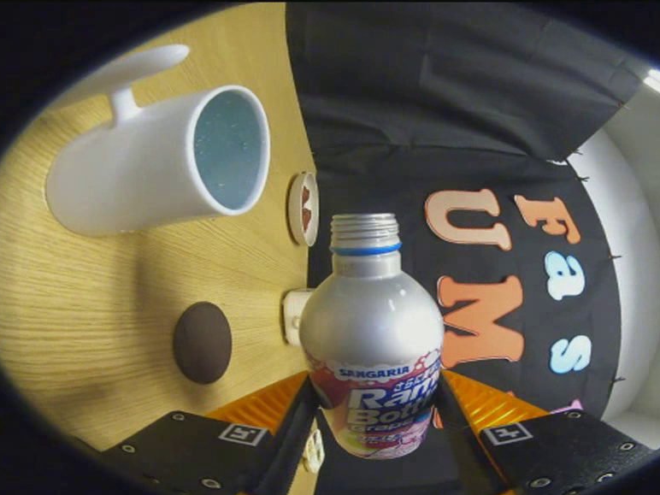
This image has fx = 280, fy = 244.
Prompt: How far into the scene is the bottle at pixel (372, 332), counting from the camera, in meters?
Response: It's roughly 0.095m from the lens.

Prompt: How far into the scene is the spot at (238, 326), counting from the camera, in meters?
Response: It's roughly 0.363m from the lens.

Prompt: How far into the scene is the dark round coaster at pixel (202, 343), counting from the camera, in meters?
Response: It's roughly 0.260m from the lens.

